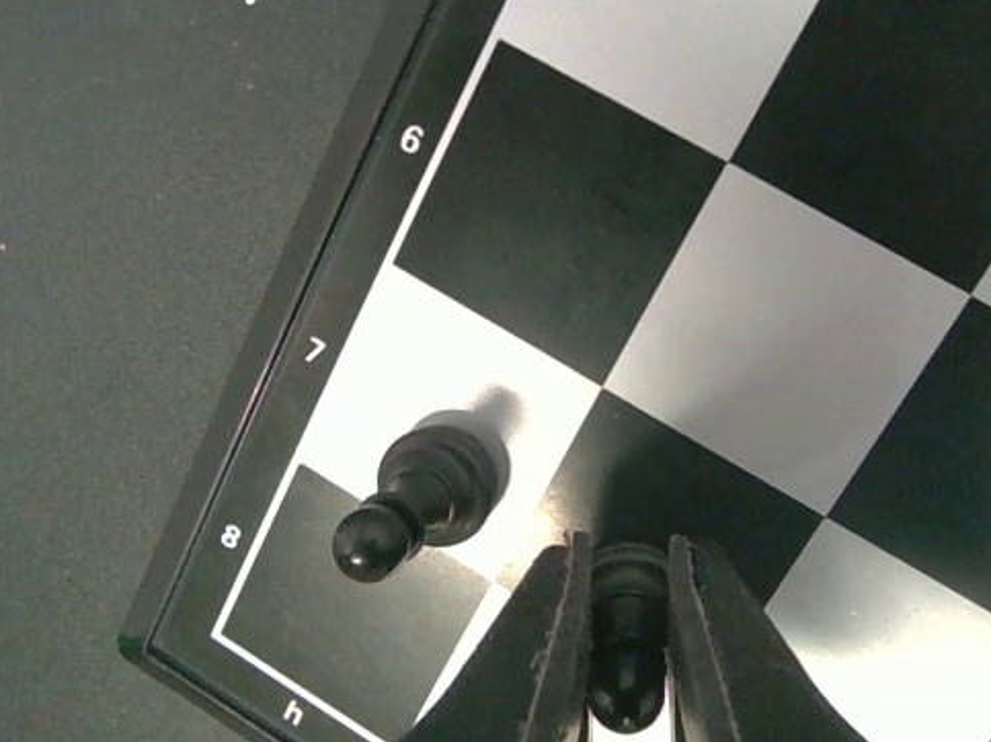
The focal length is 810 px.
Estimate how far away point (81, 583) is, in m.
0.141
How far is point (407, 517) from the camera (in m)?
0.090
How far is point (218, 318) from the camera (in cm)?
12.7
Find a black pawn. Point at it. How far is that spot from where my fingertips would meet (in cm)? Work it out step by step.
Where the fingertips would meet: pixel (630, 585), depth ≈ 9.6 cm
Black pawn: pixel (626, 663), depth ≈ 8.4 cm
Forward = object depth - fingertip depth = 8.4 - 9.6 = -1.2 cm
Right of the fingertips ≈ -0.1 cm
Down from the fingertips ≈ 0.4 cm
Straight-line distance = √(forward² + right² + down²) = √((-1.2)² + (-0.1)² + 0.4²) = 1.3 cm
